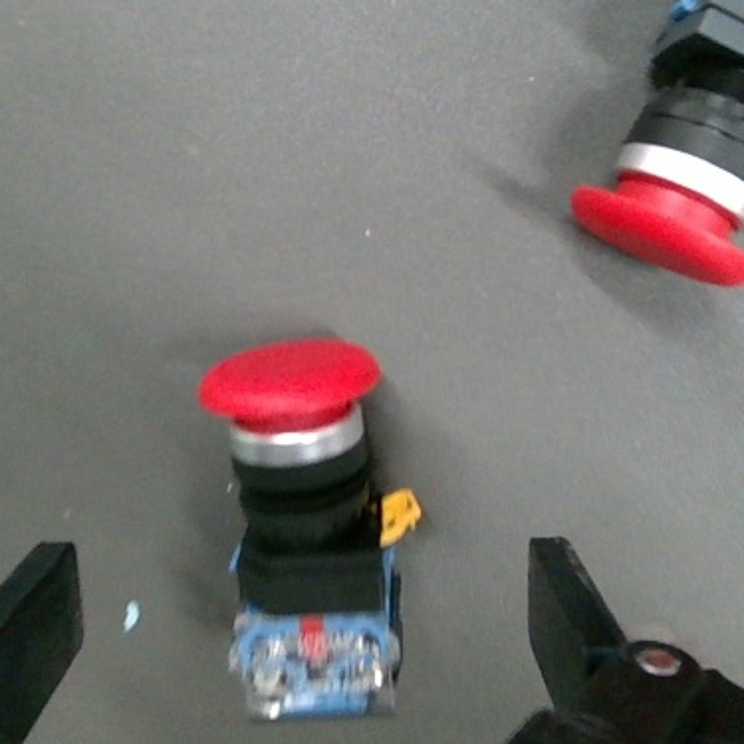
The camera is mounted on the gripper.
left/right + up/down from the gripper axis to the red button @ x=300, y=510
0.1 centimetres left / 1.9 centimetres up
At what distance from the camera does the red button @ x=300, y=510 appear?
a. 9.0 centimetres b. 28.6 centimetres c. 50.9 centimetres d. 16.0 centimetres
d
